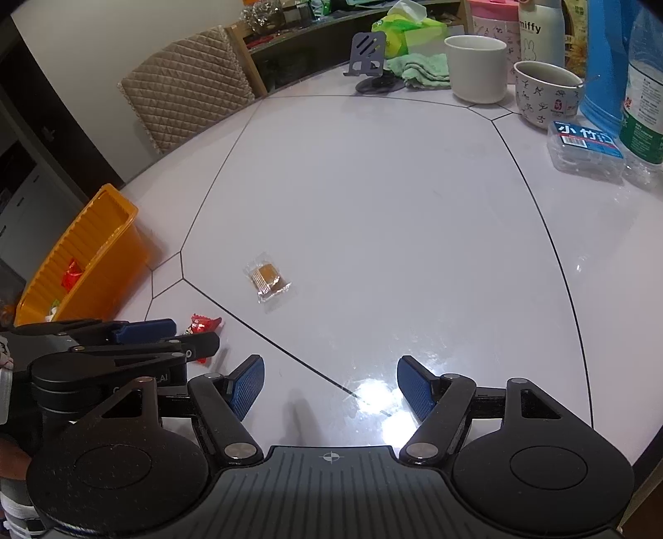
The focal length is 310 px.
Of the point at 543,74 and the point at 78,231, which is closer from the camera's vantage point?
the point at 543,74

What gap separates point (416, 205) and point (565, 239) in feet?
0.448

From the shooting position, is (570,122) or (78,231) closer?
(570,122)

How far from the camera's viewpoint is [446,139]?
0.993 ft

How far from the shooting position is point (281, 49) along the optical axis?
1056mm

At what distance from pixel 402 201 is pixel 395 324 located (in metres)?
0.120

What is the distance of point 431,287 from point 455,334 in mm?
40

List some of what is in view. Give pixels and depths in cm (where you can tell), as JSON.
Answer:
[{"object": "red packet", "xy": [205, 323], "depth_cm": 23.7}, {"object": "clear box", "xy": [585, 149]}, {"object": "clear wrapper", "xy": [267, 275]}, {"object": "orange bin", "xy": [104, 232], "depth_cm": 39.9}]

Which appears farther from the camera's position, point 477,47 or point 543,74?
point 477,47

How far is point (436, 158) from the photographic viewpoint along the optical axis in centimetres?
28.8

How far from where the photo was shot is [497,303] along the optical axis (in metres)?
0.193

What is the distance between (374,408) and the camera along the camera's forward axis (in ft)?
0.598

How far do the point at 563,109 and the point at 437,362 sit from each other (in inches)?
12.24

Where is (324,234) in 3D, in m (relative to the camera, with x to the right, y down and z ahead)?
(-0.005, -0.046, 0.273)

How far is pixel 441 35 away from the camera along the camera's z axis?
1.300 feet

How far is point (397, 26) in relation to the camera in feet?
1.288

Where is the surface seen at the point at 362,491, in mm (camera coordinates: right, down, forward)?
(6, 36, 46)

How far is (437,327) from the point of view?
198 mm
